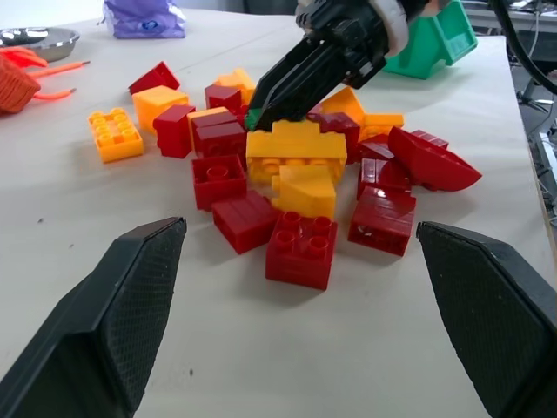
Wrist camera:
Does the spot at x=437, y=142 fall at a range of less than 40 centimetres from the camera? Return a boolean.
True
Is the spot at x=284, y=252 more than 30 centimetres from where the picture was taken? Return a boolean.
False
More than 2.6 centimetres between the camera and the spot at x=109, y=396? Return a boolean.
True
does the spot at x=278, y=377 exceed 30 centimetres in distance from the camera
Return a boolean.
False
